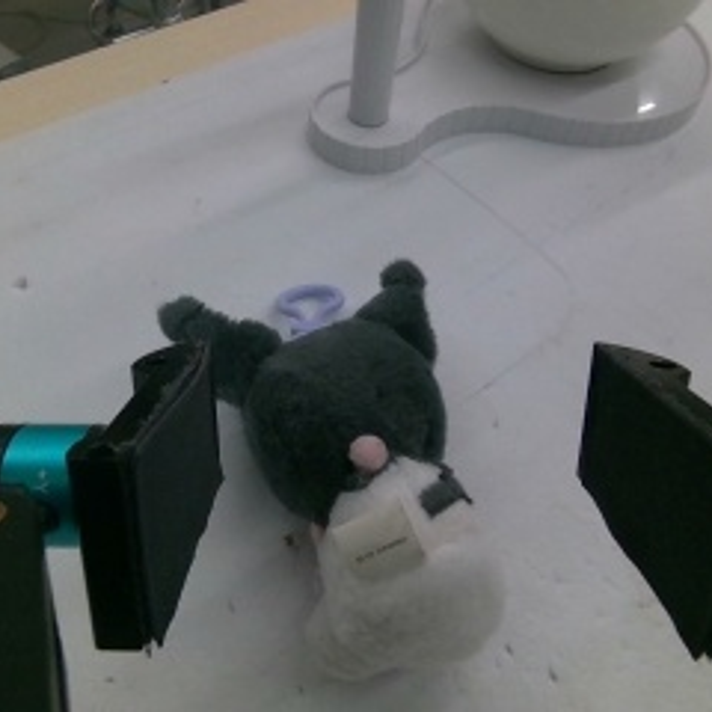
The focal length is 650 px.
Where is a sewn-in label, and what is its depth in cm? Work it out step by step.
Position in the image: (375, 541)
Endpoints: (363, 513), (393, 574)
Apparent size = sqrt((393 - 363)^2 + (574 - 513)^2) = 68 px
Actual size ≈ 1.7 cm
Depth = focal length * actual size / apparent size = 650 * 1.7 / 68 = 16.2 cm
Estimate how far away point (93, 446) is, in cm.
7.3
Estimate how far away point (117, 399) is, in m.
0.235
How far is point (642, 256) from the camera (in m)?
0.292
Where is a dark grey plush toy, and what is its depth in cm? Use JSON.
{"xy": [330, 387], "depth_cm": 18.0}
